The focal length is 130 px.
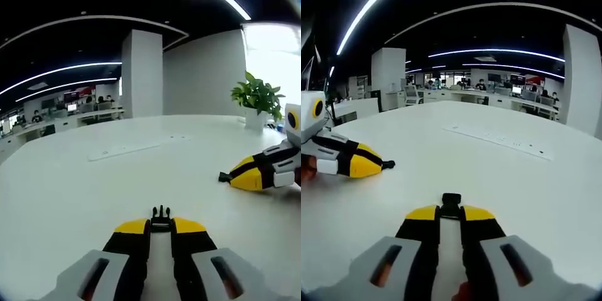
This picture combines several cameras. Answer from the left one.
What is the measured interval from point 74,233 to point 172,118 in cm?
75.7

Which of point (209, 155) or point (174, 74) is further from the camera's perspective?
point (174, 74)

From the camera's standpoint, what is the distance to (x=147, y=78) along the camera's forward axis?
8.108ft

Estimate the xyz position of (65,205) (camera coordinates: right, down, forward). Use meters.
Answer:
(-0.113, 0.070, 0.137)

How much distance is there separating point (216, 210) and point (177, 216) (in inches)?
1.84

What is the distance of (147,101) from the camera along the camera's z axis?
2.618 metres

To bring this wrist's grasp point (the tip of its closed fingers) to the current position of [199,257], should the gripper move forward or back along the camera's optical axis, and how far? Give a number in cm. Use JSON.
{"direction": "back", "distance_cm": 7.4}

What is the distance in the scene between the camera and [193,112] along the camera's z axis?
287.6 centimetres

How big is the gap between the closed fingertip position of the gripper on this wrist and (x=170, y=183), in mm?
66

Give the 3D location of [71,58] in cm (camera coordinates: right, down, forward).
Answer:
(-263.9, -304.6, 297.6)

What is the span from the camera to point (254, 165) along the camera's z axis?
150 millimetres

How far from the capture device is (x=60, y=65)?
10.138ft

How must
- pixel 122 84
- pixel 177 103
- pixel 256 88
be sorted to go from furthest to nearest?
pixel 177 103, pixel 122 84, pixel 256 88

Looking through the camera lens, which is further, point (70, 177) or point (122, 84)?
point (122, 84)

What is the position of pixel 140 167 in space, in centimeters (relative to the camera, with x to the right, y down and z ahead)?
(-1.7, 2.9, 23.3)

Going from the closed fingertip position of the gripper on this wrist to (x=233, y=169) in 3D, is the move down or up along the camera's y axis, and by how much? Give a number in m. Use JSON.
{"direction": "up", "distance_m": 0.026}

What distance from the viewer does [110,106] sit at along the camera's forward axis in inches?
109.94

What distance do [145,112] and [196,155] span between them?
99.80 inches

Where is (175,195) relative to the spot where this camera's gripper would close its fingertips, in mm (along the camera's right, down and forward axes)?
(29, 2, 36)

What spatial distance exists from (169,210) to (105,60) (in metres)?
4.939

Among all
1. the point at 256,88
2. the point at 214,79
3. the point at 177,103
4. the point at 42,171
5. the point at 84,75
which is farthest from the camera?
the point at 84,75

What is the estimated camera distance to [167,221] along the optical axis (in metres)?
0.109

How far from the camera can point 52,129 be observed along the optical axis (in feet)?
5.232

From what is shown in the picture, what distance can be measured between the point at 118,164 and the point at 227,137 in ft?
1.208

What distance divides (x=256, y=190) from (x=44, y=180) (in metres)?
0.365

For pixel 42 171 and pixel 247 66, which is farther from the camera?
pixel 247 66

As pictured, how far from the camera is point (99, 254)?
5.0 centimetres
